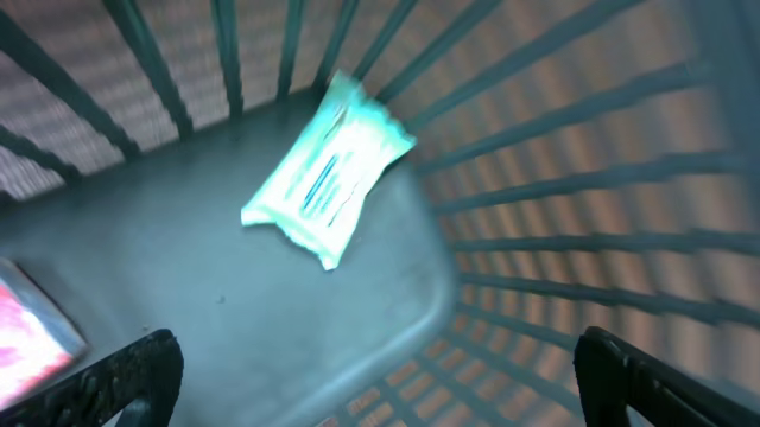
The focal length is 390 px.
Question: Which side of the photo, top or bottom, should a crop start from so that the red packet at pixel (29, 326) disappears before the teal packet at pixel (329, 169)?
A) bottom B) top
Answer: A

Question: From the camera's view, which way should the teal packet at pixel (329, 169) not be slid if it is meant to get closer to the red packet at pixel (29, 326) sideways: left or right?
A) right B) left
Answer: A

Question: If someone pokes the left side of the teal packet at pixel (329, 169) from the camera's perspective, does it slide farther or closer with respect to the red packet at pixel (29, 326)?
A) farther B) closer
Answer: A

